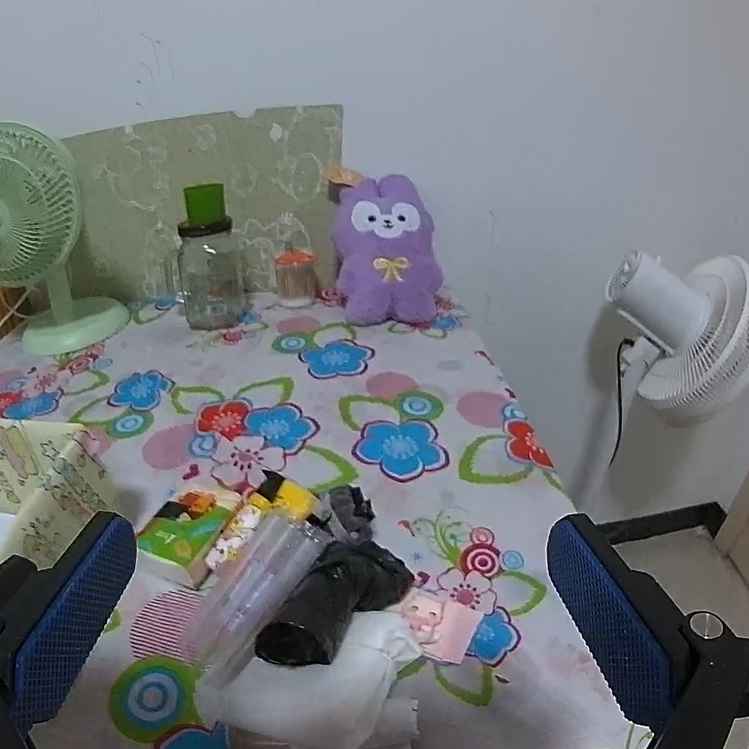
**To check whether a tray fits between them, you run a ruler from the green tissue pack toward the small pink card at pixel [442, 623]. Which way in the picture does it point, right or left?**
Right.

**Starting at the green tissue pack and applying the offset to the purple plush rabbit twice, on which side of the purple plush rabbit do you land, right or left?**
Right.

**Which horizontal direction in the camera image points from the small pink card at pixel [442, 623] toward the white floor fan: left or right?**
Right.

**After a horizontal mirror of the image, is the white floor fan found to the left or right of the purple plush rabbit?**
Left.

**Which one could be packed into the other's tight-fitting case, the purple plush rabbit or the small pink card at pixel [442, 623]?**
The small pink card.

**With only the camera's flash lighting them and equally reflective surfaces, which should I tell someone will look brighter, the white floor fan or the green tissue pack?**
The green tissue pack.

